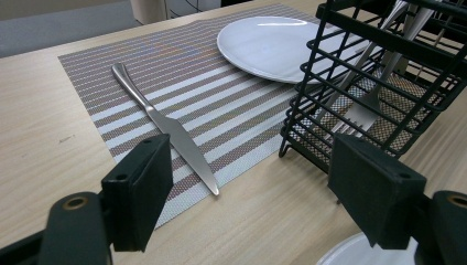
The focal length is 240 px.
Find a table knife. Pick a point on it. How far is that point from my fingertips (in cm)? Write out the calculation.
Where the fingertips would meet: at (253, 148), depth ≈ 11.4 cm
Table knife: at (166, 126), depth ≈ 23.8 cm
Ahead = object depth − fingertip depth = 23.8 − 11.4 = 12.4 cm
Right of the fingertips ≈ -7.5 cm
Down from the fingertips ≈ -1.4 cm
Distance = √(ahead² + right² + down²) = √(12.4² + (-7.5)² + (-1.4)²) = 14.6 cm
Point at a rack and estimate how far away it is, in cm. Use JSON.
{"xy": [387, 66], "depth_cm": 18.4}
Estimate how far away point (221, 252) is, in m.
0.166
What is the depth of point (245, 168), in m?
0.215
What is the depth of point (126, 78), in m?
0.289
